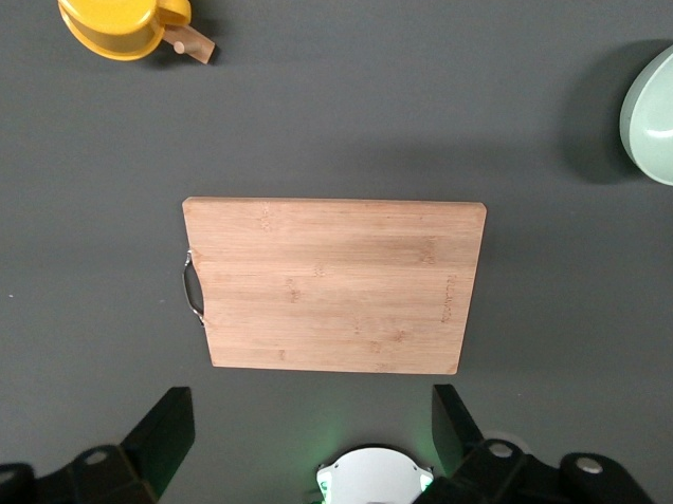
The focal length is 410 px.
**Question:** Which has the larger depth value, point (60, 241) or point (529, 107)?
A) point (60, 241)
B) point (529, 107)
**Answer:** A

**Question:** Which has the larger depth value, point (471, 449) or point (599, 283)?
A) point (471, 449)
B) point (599, 283)
**Answer:** B

**Question:** What's the z-distance of point (407, 352) from the camera?
A) 2.636 m
B) 0.528 m
C) 0.903 m
D) 1.543 m
**Answer:** B

